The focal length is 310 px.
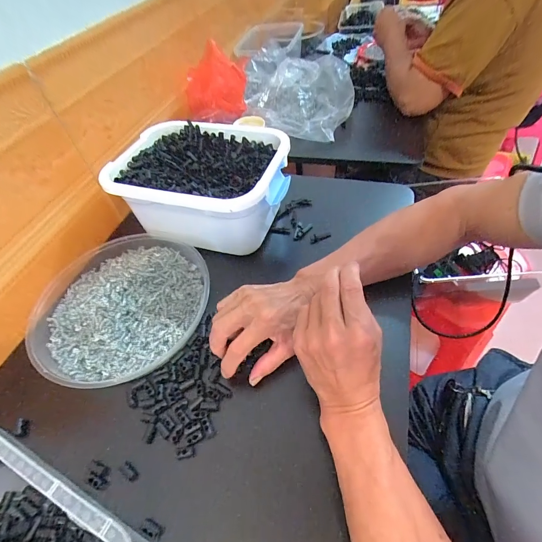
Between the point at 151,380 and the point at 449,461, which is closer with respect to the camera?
the point at 151,380

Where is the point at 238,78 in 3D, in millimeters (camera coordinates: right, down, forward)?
(-68, -407, 661)

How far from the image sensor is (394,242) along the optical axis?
0.391 m

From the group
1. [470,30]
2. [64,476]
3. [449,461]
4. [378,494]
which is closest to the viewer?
[378,494]

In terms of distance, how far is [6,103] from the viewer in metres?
0.369

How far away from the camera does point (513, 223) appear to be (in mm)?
334

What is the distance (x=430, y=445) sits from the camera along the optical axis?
1.478 ft

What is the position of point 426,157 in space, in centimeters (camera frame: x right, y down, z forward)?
(39.5, -28.9, 79.1)

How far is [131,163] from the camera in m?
0.485

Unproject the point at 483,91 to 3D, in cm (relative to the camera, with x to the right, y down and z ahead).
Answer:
(47.4, -39.9, 69.4)

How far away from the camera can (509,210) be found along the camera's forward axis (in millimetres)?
331

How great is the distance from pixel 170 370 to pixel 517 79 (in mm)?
889

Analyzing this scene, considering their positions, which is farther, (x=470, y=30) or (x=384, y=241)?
(x=470, y=30)

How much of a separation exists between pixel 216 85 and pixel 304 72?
0.261 m

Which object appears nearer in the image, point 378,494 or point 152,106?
point 378,494

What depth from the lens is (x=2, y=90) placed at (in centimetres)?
36.3

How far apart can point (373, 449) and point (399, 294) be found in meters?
0.239

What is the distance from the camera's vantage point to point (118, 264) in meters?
0.481

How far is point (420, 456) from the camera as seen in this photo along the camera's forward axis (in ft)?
1.471

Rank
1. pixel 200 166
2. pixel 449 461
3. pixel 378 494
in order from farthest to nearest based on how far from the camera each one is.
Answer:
pixel 200 166, pixel 449 461, pixel 378 494

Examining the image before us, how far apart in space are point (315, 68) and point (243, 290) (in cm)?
67.8

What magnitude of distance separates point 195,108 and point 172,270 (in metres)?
0.423

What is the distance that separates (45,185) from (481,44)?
0.795 m
